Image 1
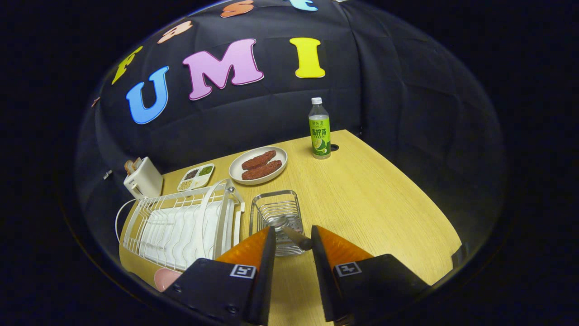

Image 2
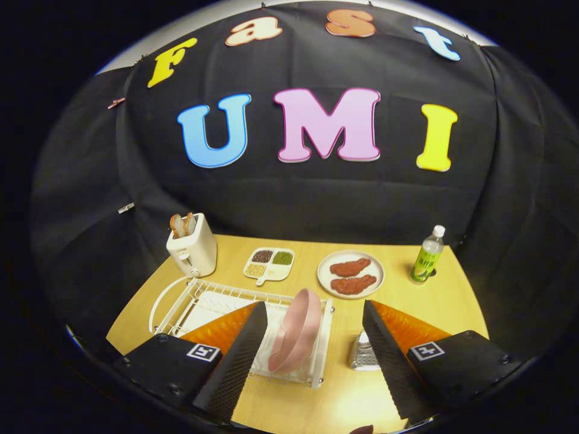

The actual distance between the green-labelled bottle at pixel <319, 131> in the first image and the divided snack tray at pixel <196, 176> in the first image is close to 47.6 cm.
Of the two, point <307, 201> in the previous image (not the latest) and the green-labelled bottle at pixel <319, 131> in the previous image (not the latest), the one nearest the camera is point <307, 201> in the previous image (not the latest).
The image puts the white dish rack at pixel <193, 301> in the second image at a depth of 49.1 cm.
